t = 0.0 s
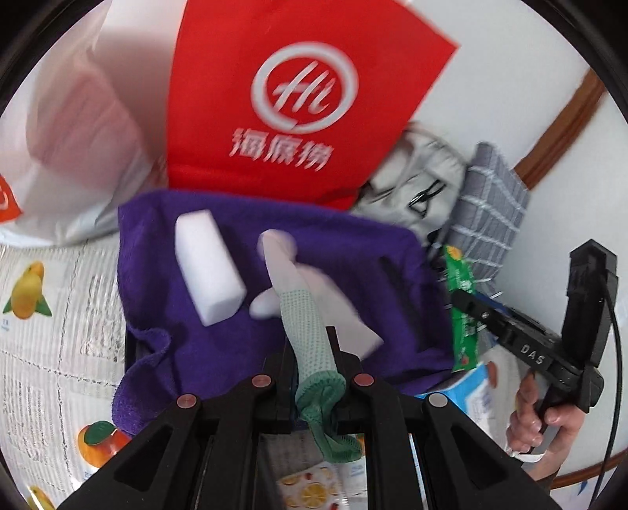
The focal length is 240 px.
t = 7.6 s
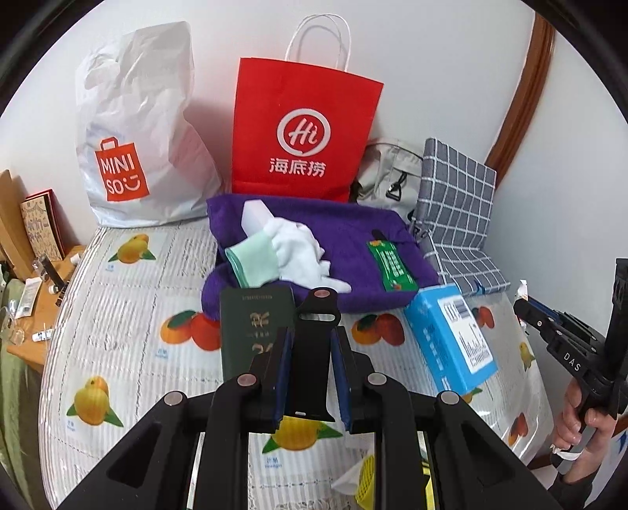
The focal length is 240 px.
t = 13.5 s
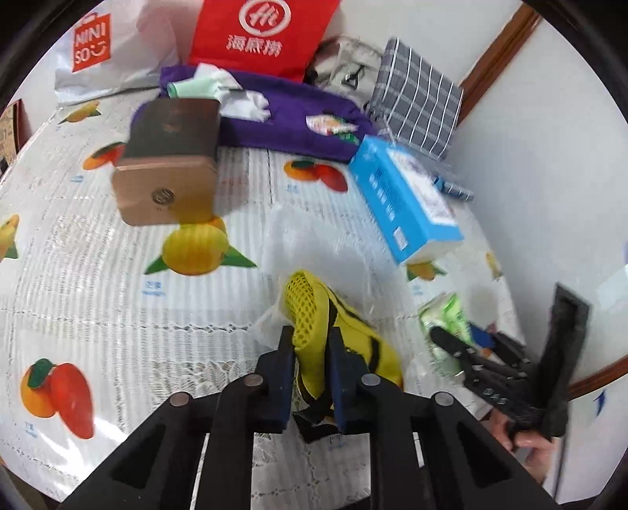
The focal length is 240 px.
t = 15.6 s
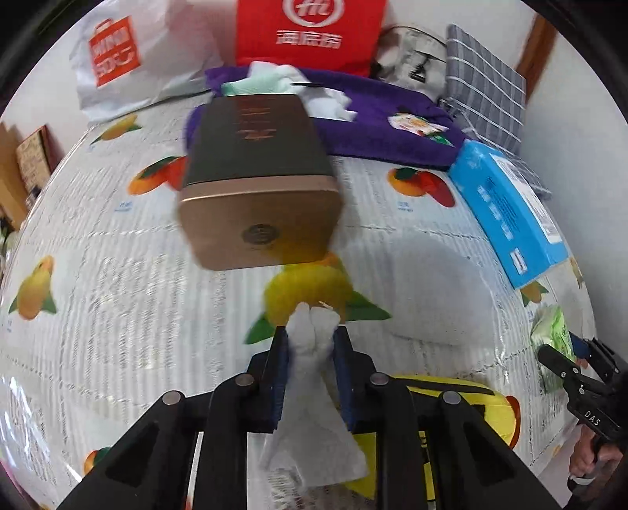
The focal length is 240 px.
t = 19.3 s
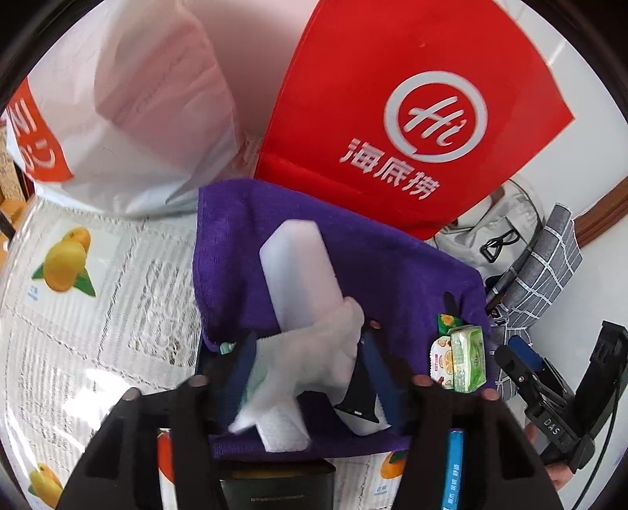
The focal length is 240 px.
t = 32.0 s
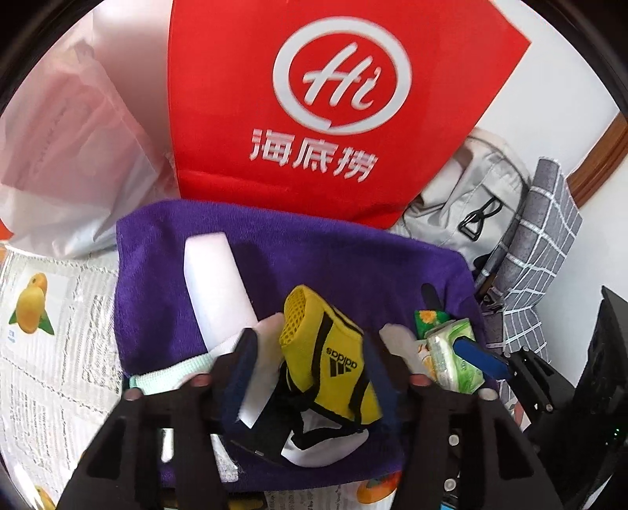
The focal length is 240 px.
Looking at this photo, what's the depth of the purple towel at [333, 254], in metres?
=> about 0.230 m
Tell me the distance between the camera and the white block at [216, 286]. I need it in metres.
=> about 0.137 m
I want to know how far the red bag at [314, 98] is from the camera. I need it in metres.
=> about 0.123 m
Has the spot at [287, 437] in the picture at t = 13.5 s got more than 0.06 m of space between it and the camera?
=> yes
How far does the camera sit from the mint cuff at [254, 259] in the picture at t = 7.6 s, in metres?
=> about 0.302 m
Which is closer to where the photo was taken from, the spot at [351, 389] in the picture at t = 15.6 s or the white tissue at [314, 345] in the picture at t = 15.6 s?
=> the spot at [351, 389] in the picture at t = 15.6 s
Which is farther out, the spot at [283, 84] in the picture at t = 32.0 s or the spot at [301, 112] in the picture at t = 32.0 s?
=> the spot at [301, 112] in the picture at t = 32.0 s
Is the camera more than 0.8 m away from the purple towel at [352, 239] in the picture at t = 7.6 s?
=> no
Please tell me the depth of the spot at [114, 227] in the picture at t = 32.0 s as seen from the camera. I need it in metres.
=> about 0.151 m
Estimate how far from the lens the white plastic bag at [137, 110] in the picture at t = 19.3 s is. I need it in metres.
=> about 0.077 m
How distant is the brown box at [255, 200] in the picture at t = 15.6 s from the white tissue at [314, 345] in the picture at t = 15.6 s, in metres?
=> about 0.076 m
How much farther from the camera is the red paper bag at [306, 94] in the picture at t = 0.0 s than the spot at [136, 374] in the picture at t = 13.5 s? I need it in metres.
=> 0.043 m
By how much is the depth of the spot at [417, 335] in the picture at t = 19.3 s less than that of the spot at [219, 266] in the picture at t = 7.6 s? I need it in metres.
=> 0.044 m
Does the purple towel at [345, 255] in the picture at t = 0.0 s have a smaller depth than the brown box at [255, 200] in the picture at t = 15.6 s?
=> no
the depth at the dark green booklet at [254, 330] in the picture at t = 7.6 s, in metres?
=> about 0.218 m
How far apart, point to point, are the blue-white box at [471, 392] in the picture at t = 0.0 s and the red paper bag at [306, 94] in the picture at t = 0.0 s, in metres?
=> about 0.325 m
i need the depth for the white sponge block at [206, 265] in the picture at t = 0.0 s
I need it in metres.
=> about 0.161 m
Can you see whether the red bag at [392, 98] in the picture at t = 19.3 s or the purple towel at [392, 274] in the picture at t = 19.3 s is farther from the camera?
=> the purple towel
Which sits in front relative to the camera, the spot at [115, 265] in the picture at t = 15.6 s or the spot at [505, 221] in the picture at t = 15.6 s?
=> the spot at [115, 265] in the picture at t = 15.6 s
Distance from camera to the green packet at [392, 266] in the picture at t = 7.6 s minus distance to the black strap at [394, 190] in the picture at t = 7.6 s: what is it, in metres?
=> about -0.063 m
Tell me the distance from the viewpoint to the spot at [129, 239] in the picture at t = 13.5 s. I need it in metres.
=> about 0.154 m
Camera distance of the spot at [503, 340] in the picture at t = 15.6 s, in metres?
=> about 0.148 m
